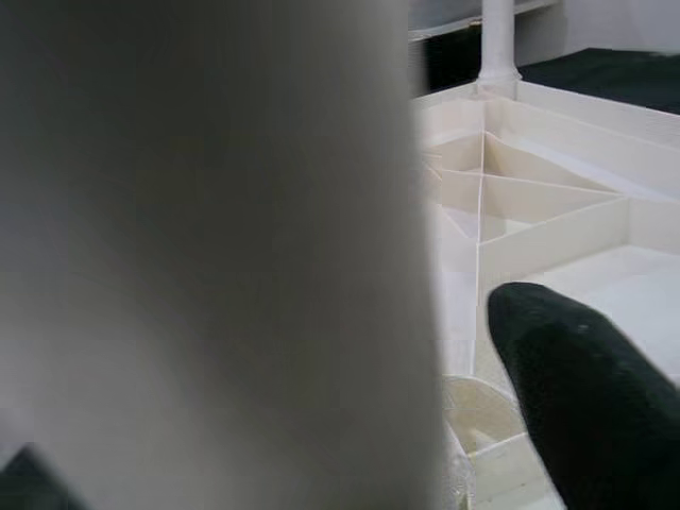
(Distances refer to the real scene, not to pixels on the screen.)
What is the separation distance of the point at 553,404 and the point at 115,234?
75 mm

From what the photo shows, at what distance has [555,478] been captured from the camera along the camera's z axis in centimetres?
7.2

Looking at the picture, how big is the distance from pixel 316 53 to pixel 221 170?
0.03 meters

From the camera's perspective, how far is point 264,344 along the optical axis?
74 millimetres

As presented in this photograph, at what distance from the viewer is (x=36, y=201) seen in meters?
0.07

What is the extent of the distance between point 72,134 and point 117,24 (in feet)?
0.06

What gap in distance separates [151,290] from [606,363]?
0.07 metres

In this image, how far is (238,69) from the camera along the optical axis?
0.07 metres

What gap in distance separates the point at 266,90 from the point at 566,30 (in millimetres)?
986

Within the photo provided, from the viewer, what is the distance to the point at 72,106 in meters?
0.06

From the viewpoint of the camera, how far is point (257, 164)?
69mm

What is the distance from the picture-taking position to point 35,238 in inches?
2.63

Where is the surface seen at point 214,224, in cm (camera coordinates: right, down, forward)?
(-2.1, -0.5, 6.8)

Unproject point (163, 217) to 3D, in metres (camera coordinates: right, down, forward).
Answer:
(-0.029, -0.006, 0.066)

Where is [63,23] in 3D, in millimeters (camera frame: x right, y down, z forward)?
(-40, -33, 60)

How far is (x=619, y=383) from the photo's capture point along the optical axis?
64 mm

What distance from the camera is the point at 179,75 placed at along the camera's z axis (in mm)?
62
